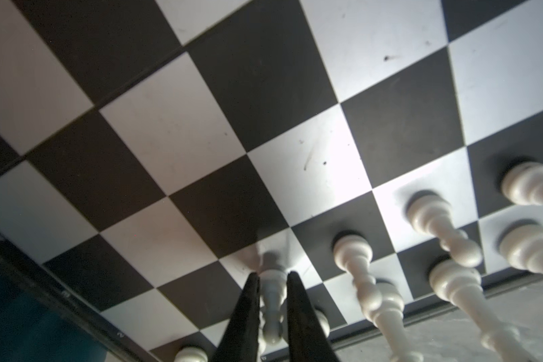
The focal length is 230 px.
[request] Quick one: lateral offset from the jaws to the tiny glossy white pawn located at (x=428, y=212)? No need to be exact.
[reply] 2 inches to the right.
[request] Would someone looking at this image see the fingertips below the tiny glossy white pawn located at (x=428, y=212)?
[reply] Yes.
